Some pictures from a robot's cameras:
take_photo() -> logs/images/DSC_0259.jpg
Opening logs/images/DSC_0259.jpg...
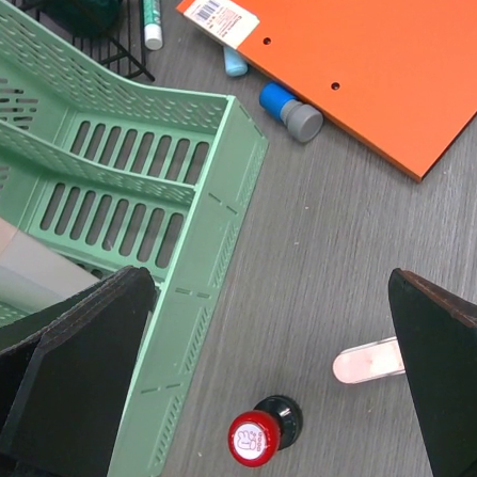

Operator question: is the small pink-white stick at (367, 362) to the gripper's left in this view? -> No.
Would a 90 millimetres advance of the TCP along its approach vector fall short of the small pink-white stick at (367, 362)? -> No.
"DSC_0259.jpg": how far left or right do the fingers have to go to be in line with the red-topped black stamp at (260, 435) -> 8 millimetres to the left.
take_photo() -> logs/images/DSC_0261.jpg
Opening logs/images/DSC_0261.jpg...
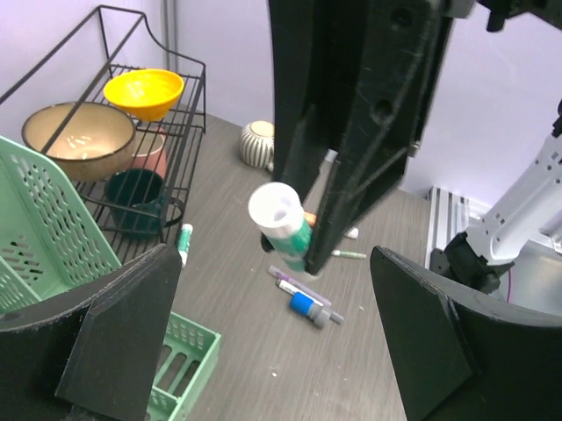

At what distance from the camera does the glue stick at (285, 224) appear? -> 132 millimetres.
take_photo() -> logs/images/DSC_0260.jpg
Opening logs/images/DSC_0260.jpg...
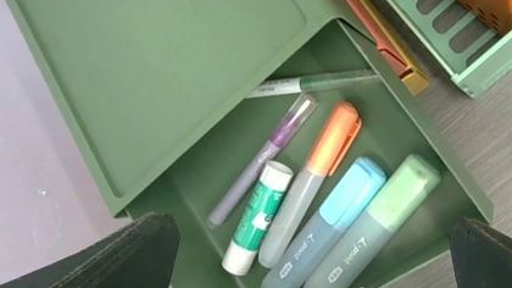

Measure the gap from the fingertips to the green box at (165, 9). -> 191 millimetres.
